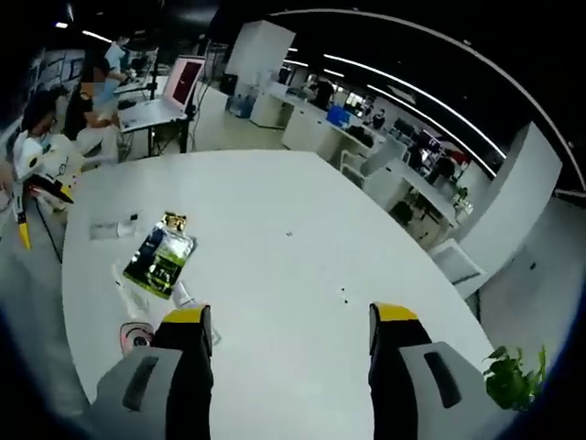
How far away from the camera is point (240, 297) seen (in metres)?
0.346

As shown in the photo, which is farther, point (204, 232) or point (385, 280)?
point (385, 280)

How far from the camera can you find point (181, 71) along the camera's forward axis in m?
0.538

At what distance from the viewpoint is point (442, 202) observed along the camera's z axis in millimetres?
2042

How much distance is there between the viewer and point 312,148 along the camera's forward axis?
2.622 metres

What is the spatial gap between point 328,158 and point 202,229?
8.711ft

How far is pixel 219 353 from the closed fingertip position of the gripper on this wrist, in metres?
0.242

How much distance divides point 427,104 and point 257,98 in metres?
4.501

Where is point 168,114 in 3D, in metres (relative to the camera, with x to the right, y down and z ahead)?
(-0.473, -0.413, 0.558)

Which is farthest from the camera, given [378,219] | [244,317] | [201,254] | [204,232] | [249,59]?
[249,59]

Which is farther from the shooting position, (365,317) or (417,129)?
(417,129)

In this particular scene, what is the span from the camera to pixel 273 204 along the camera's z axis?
0.598 meters

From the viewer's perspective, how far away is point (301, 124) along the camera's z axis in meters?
2.647

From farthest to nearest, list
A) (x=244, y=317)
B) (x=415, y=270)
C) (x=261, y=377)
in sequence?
(x=415, y=270) → (x=244, y=317) → (x=261, y=377)

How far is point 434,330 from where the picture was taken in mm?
422

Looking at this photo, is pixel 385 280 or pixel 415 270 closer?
pixel 385 280

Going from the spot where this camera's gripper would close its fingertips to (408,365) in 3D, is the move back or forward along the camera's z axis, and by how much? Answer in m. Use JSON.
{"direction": "back", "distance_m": 0.082}

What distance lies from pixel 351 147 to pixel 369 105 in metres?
3.369

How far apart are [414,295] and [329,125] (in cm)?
235.5

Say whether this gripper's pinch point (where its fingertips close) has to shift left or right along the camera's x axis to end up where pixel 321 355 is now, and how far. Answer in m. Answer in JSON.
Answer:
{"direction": "right", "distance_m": 0.050}

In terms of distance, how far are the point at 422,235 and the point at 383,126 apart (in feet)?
12.705

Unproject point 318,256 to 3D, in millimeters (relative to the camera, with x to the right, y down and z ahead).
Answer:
(74, 94, 504)

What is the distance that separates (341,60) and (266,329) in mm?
6136

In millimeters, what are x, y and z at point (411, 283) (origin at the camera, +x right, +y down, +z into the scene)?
(424, 220, 556)

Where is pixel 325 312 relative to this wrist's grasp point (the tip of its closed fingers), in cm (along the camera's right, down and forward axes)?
(6.5, 14.3, 25.6)

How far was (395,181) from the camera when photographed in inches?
75.82

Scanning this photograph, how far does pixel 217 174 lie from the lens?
611 mm
